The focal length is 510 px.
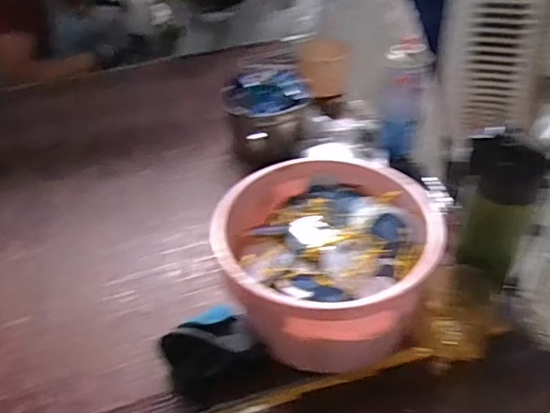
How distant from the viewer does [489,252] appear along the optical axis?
1.670 ft

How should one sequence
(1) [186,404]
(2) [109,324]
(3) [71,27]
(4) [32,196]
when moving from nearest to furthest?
(1) [186,404]
(2) [109,324]
(4) [32,196]
(3) [71,27]

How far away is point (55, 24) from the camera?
1.38m

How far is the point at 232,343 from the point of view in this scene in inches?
20.45

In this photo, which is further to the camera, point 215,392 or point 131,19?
point 131,19

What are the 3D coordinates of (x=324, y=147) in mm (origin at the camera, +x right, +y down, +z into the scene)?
(74, -88, 759)

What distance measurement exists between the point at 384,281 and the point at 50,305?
39.6 centimetres

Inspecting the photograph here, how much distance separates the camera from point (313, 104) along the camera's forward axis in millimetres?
788

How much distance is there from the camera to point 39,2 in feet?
4.48

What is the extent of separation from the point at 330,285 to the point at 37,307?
0.36 metres

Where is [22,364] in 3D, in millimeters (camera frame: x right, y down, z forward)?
(-270, 169, 545)

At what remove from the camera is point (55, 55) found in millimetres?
1380

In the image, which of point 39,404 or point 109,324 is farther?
point 109,324

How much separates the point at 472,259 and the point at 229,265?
0.814ft

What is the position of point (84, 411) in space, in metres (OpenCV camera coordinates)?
(-0.189, 0.203, 0.505)

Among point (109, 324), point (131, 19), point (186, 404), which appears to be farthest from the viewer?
point (131, 19)

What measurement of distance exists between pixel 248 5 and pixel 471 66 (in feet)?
3.31

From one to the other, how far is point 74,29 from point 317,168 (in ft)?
3.71

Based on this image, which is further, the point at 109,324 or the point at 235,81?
the point at 235,81

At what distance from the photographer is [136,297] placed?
0.61 metres

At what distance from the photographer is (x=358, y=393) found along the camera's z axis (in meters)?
0.53

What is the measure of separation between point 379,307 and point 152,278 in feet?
1.01

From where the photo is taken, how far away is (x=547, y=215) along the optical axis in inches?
31.36
